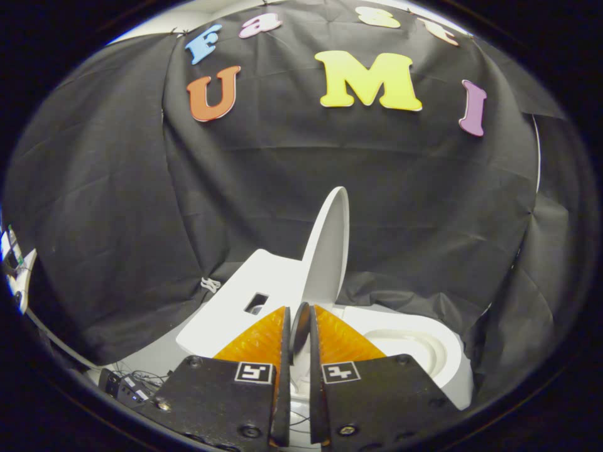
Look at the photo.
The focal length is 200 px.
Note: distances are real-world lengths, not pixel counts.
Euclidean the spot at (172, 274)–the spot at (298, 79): 148.0cm
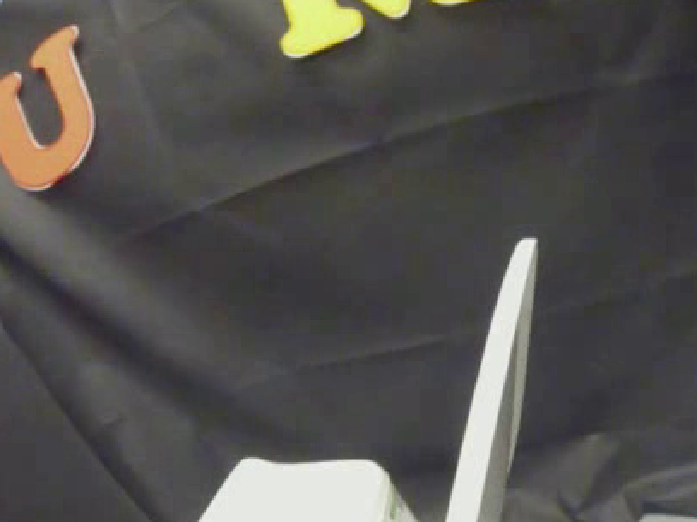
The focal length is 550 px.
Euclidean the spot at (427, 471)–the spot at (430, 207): 68.7cm
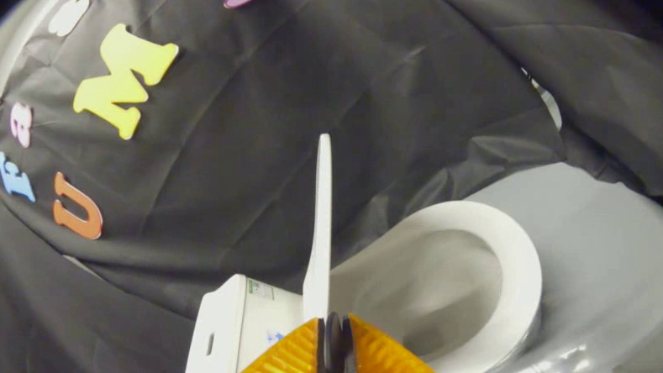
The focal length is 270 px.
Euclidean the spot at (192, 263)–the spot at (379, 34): 137.0cm
